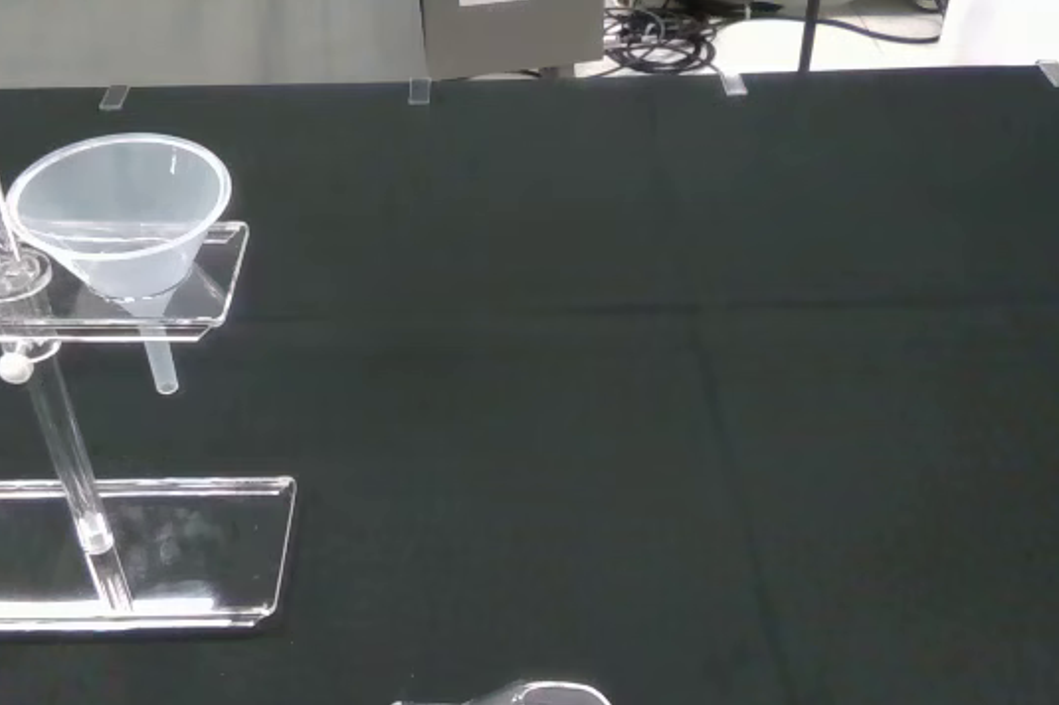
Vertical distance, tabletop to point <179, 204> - 21.0 cm
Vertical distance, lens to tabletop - 49.9 cm
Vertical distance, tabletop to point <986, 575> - 0.0 cm
